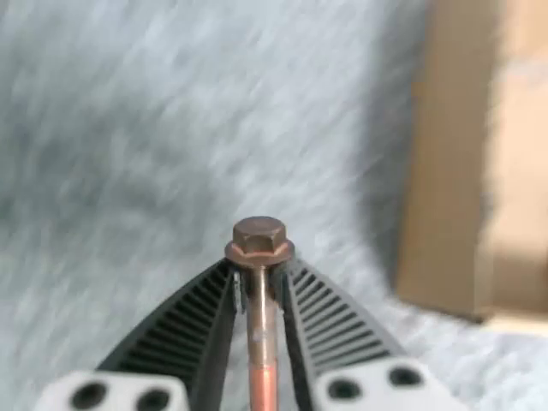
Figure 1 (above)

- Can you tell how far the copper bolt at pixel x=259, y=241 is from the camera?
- About 11.3 cm.
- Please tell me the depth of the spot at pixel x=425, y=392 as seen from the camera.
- About 7.1 cm.
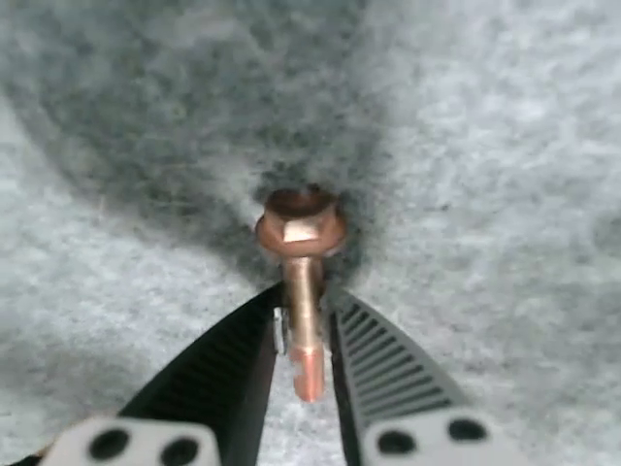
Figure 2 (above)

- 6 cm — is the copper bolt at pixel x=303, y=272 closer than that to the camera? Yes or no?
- No.
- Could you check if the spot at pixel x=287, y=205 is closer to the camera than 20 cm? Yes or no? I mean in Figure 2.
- Yes.
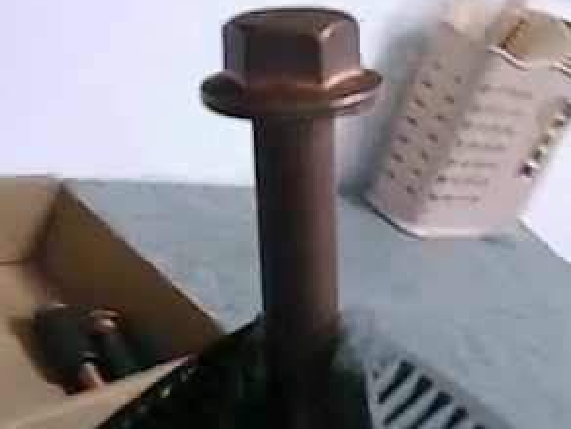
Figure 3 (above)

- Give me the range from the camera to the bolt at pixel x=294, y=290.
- About 11.7 cm.
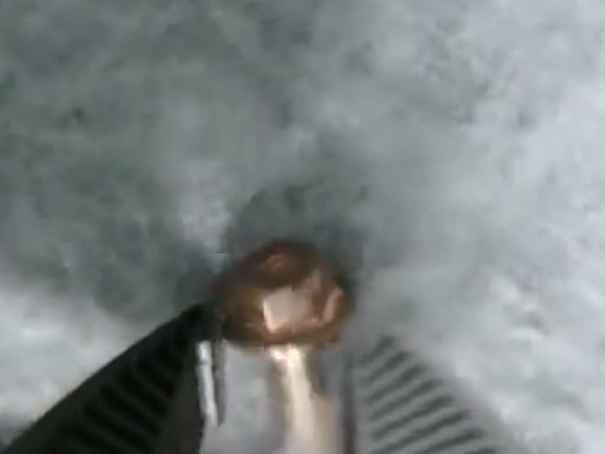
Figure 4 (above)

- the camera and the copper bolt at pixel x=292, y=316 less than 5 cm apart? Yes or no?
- No.
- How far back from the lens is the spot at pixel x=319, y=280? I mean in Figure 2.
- About 11.2 cm.
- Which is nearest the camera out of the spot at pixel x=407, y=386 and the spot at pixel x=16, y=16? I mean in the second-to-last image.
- The spot at pixel x=407, y=386.
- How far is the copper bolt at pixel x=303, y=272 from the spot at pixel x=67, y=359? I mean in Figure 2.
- About 10.2 cm.
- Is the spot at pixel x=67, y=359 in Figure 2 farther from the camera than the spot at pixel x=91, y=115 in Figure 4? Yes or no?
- Yes.
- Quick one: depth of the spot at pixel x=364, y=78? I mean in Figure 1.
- About 18.5 cm.
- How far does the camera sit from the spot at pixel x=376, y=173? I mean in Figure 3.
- About 75.8 cm.
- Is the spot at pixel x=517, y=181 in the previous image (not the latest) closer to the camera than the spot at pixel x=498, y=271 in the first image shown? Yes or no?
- No.
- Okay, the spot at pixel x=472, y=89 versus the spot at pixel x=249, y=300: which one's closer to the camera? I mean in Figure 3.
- The spot at pixel x=249, y=300.
